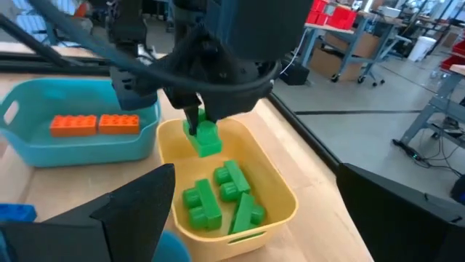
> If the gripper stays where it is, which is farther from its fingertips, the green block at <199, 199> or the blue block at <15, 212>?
blue block
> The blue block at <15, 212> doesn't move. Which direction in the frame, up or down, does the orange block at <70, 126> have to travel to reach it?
down
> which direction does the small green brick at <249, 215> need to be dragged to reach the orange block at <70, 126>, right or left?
left
